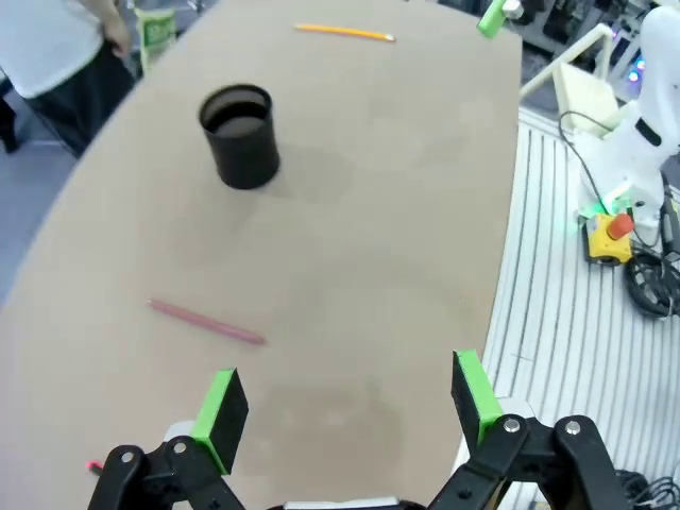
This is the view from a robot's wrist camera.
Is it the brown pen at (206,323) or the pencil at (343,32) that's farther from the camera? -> The pencil
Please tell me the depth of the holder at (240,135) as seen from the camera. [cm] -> 37.3 cm
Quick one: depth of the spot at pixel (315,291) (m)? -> 0.422 m
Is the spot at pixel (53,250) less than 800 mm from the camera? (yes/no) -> Yes
